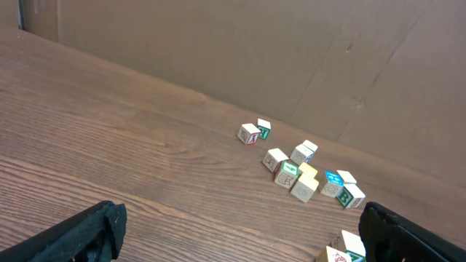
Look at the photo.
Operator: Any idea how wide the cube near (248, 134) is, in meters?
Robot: 0.040
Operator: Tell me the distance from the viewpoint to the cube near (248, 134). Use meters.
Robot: 0.468
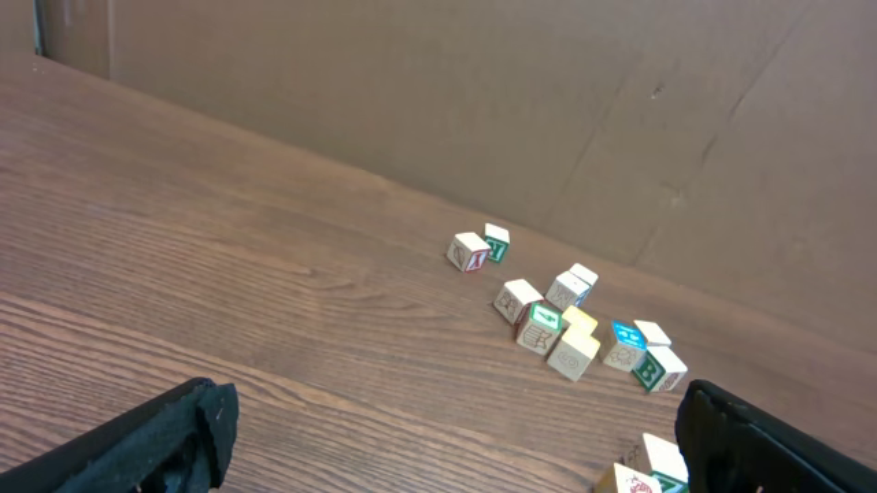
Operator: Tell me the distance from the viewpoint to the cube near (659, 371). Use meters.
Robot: 0.402
